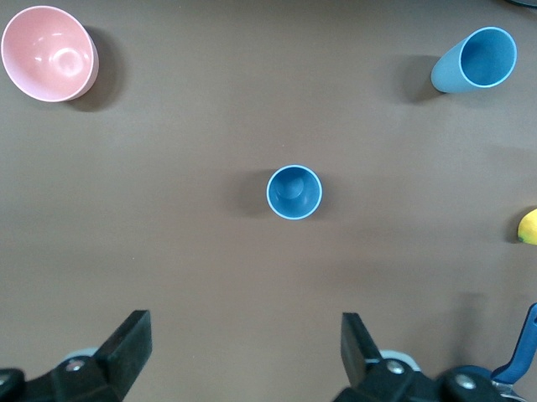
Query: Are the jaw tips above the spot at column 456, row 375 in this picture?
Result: yes
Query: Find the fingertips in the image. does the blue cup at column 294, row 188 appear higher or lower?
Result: higher
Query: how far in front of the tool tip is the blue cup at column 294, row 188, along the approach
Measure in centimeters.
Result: approximately 40.3 centimeters
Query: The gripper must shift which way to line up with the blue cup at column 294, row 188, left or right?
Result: right
